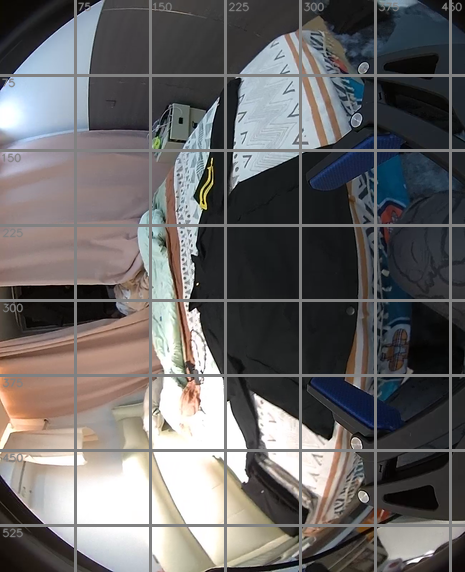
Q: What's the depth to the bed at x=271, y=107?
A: 16.8 inches.
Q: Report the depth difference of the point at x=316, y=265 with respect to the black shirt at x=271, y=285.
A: -4.3 inches.
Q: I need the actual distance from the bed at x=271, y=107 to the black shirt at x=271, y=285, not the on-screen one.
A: 18.1 inches.
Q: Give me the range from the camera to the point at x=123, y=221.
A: 61.9 inches.
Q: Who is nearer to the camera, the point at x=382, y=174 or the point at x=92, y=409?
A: The point at x=382, y=174.
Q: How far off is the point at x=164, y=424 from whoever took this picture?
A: 54.4 inches.
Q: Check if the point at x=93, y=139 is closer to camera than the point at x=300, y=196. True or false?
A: False.
